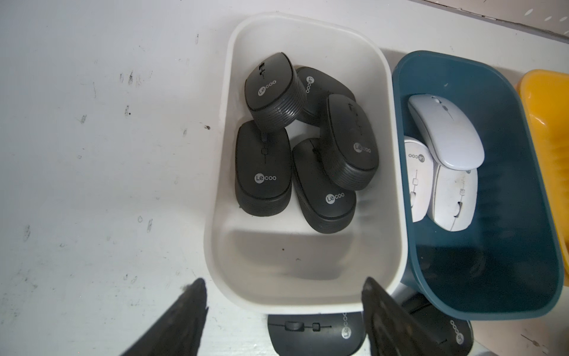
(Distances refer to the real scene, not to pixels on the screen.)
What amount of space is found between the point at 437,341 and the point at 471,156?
180mm

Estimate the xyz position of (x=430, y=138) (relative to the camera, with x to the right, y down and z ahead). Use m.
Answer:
(0.168, -0.038, 0.228)

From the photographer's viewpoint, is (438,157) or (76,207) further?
(438,157)

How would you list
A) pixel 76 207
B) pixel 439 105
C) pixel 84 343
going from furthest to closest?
pixel 439 105, pixel 76 207, pixel 84 343

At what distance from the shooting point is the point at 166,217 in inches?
7.83

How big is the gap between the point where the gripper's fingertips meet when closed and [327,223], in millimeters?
111

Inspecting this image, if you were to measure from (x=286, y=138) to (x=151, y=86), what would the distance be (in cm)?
16.3

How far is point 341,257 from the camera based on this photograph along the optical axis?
0.21 m

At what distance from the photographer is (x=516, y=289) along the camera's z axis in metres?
0.20

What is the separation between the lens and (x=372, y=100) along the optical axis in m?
0.22

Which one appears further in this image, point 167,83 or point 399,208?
point 167,83

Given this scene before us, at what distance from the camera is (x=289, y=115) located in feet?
0.61

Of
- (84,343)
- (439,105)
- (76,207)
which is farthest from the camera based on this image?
(439,105)

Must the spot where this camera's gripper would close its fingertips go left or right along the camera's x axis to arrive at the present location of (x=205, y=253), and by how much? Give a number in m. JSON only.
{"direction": "left", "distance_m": 0.054}

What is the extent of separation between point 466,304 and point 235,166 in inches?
9.48

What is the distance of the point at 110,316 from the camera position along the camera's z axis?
0.17 m

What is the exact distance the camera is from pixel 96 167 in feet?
0.65

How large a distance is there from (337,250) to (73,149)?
0.29 m

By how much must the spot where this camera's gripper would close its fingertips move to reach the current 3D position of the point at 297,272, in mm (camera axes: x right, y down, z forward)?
(15, 44, 109)

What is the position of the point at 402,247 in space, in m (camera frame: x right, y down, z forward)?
(0.098, 0.057, 0.164)

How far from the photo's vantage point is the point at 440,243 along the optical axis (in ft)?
0.79

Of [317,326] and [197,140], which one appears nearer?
[317,326]

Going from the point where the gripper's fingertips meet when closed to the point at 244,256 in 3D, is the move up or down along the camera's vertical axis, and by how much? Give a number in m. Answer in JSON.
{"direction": "down", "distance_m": 0.027}

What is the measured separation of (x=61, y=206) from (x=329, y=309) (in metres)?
0.25

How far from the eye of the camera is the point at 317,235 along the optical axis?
0.22 m

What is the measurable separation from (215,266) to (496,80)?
1.166 feet

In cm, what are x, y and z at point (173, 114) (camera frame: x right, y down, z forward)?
(-12.3, -6.2, 22.3)
